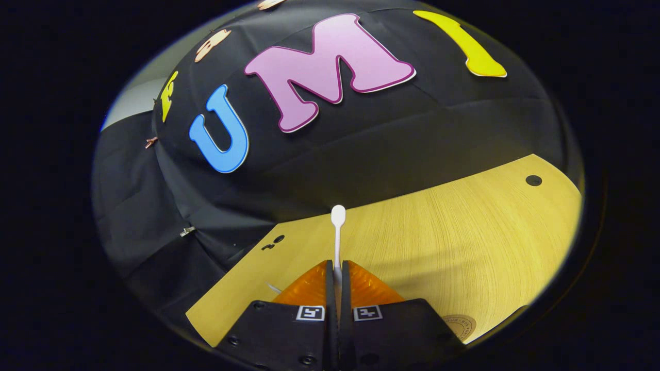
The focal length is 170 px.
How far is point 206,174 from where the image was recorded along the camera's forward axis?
0.571 metres

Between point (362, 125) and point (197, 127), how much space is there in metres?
0.603

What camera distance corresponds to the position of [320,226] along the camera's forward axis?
551 millimetres

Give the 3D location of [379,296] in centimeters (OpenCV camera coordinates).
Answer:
(2.9, 7.2, 7.7)

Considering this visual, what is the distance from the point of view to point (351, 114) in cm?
34.9

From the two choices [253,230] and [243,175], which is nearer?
[243,175]

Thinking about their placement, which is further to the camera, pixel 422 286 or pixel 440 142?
pixel 440 142

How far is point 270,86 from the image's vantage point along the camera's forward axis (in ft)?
1.070

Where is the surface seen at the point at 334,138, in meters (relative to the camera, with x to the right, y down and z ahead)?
(0.009, -0.148, 0.396)

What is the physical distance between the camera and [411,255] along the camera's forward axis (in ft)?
0.832

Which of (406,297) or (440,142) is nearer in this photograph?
(406,297)

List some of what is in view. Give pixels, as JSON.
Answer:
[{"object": "toothbrush", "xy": [337, 226]}, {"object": "coaster", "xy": [458, 325]}]

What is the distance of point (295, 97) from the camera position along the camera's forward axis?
1.112ft

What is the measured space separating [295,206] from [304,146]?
26.8cm

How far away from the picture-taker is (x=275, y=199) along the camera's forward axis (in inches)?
22.79

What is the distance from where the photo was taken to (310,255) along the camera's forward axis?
16.68 inches

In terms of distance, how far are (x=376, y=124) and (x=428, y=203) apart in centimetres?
25.4

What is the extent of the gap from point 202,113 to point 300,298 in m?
0.670
